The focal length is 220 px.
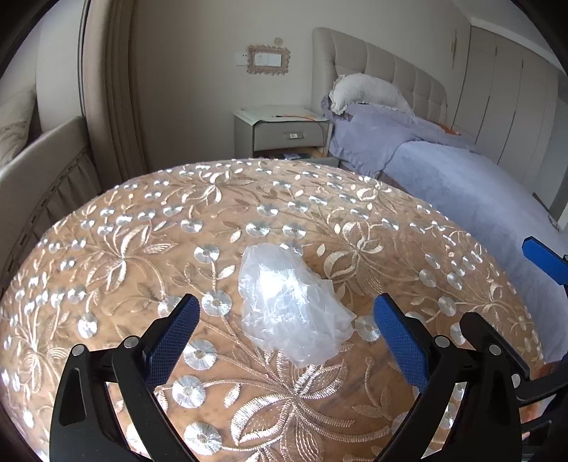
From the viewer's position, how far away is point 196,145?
1.179 meters

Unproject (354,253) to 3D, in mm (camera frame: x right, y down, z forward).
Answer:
(70, 16, 213)

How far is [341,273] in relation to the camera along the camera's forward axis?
19.3 cm

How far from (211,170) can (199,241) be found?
15.5cm

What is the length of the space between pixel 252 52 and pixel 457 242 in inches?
53.23

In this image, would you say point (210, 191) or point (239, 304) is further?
point (210, 191)

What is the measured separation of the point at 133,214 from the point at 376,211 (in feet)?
1.043

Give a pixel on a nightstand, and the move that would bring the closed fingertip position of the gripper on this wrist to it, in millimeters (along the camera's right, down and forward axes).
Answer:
[284,132], offset (-1, -573, 888)

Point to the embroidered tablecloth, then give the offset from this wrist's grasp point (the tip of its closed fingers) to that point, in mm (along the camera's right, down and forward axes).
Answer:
[142, 227], offset (-161, -47, 79)

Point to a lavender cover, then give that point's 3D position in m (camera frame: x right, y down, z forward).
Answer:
[444, 167], at (0.631, -0.280, 0.663)

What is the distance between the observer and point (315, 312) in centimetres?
10.5

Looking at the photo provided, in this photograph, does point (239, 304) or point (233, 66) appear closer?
point (239, 304)

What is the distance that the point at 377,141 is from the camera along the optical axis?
2.880ft

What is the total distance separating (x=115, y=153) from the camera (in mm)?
595

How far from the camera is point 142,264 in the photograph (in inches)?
6.90

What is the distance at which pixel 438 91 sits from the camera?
4.997 ft

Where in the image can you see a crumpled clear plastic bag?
(289, 302)

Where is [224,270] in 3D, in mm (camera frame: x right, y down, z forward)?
(-52, 28, 184)

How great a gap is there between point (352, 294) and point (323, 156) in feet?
3.646

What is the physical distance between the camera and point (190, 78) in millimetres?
885
